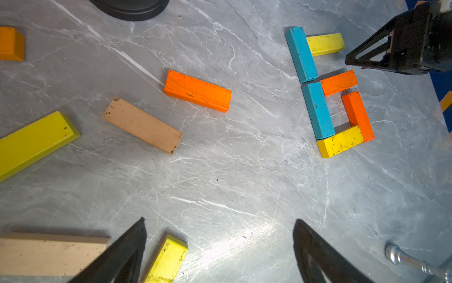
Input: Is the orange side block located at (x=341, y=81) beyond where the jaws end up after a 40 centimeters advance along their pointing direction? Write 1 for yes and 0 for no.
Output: 0
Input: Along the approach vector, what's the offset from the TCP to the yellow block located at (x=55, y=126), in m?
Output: Around 0.092 meters to go.
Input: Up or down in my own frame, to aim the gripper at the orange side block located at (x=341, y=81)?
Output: Move the gripper up.
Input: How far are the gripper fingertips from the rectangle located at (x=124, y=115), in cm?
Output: I estimate 16.3 centimeters.
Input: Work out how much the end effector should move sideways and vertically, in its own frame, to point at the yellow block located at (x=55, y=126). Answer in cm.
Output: Go 17.4 centimeters left and 2.4 centimeters up.
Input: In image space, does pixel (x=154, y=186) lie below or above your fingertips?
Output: In the image, pixel (x=154, y=186) is above the fingertips.
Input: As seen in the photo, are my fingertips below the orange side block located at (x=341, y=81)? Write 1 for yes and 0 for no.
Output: 1.
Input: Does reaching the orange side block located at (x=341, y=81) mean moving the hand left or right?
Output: I'd say right.
